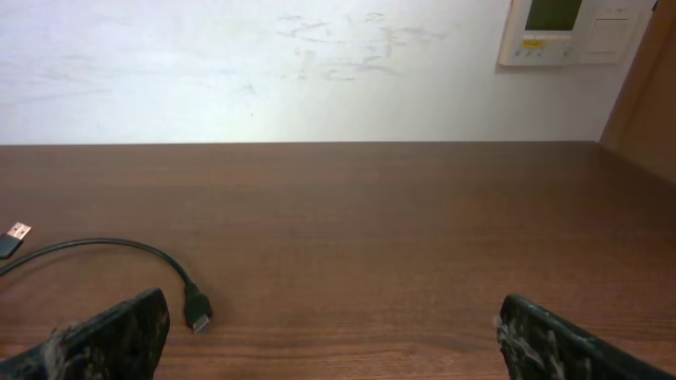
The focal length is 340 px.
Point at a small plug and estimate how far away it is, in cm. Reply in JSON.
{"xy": [198, 311], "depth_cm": 28.5}
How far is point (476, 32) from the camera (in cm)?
56.0
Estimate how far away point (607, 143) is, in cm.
65.6
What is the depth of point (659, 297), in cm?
32.6
